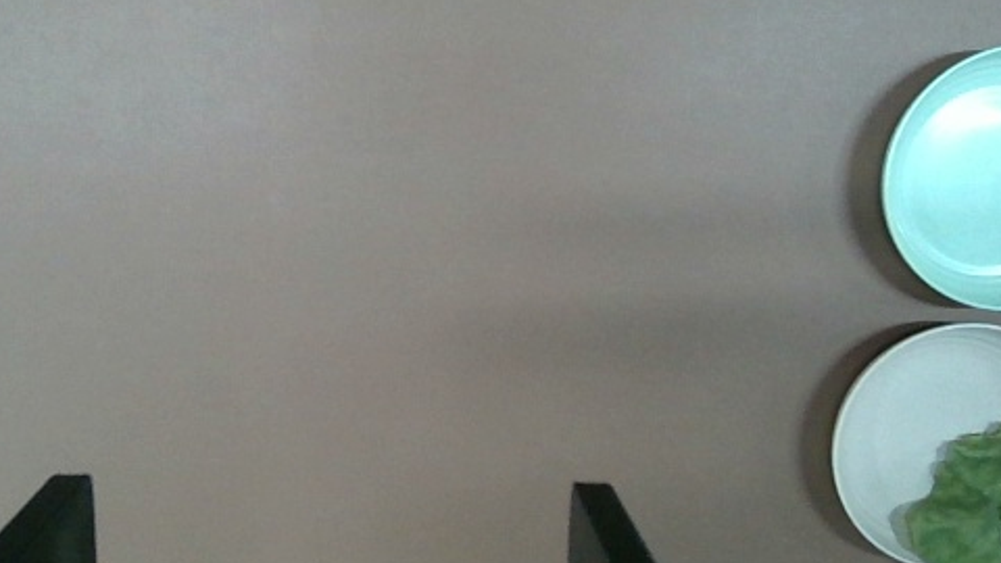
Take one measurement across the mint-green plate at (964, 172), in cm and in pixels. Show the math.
Physical span ≈ 18.0 cm
Opposite edges: (963, 61), (963, 301)
Span in pixels = 301 - 61 = 240 px
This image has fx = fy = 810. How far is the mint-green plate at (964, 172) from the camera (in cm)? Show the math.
Distance = focal length * physical span / span in pixels = 810 * 18.0 / 240 = 60.8 cm
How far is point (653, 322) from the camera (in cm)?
63.2
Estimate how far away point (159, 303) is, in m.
0.631
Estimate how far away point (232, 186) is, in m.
0.621
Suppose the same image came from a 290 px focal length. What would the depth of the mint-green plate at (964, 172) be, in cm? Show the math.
Distance = focal length * physical span / span in pixels = 290 * 18.0 / 240 = 21.8 cm
